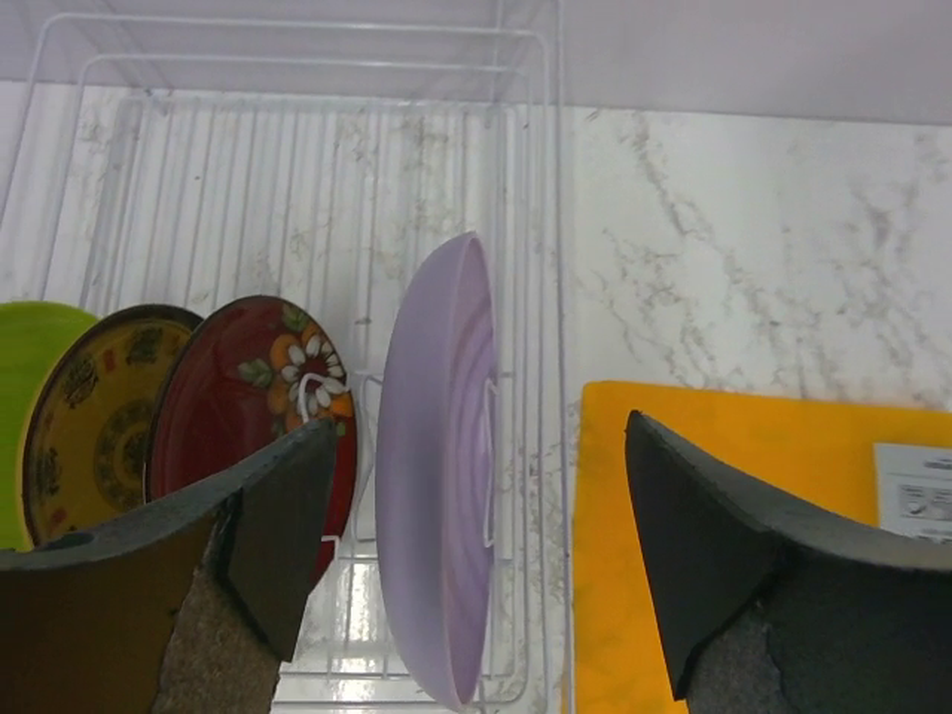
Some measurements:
Which way must you shift to be aligned with the pale lavender plate seen at (435, 432): left or right? Reply in plain English.
In this image, the pale lavender plate seen at (435, 432) sits on the gripper's left.
am i left of the lime green plate seen at (37, 330)
No.
How much does the wrist need to advance for the fingertips to be even with the yellow patterned plate seen at (87, 432)? A rough figure will do. Reply in plain English.
Along the tool axis, the yellow patterned plate seen at (87, 432) sits beyond the tool tip by 6 cm.
how much further forward from fingertips to the dark red plate seen at (229, 397)
A rough figure will do. Reply in plain English.
Along where the gripper points, the separation between its tips and the dark red plate seen at (229, 397) is 8 cm.
Distance of the pale lavender plate seen at (435, 432) from the lens? A rough figure will do. Reply in plain English.
Judging by eye, the pale lavender plate seen at (435, 432) is 17 cm from the camera.
how far is the lime green plate seen at (37, 330) in front of gripper along the direction its pointing
A rough figure will do. Reply in plain English.
In the gripper's forward direction, the gap from the tips to the lime green plate seen at (37, 330) measures 11 cm.
